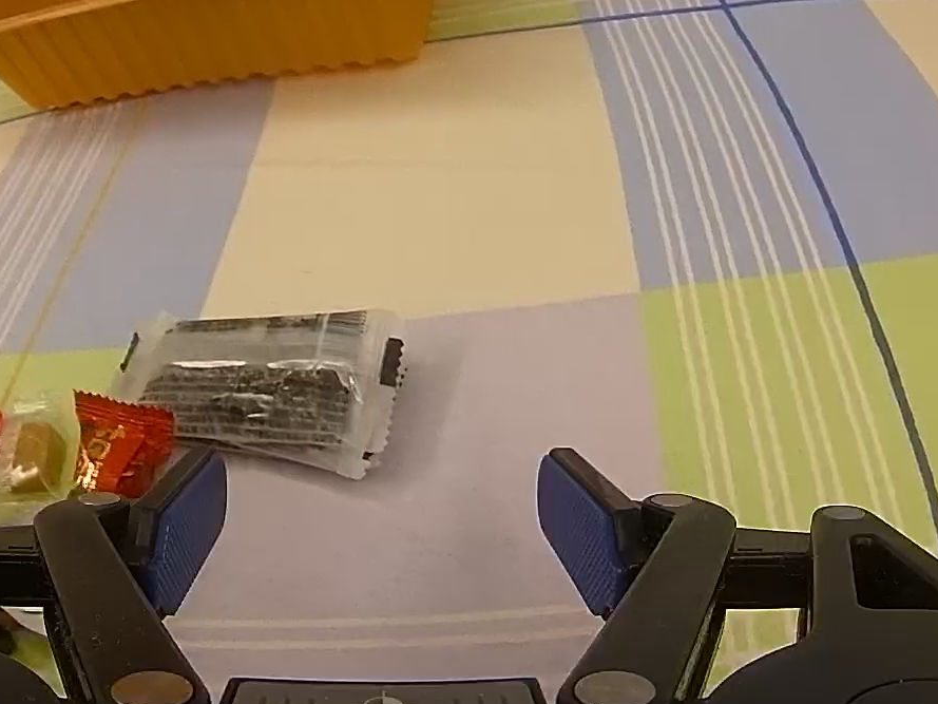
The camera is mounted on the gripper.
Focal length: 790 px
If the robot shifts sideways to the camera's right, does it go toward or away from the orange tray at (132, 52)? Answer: Away from
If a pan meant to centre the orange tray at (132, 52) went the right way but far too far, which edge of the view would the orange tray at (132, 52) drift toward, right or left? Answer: Right
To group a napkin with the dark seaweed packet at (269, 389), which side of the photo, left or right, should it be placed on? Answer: Left
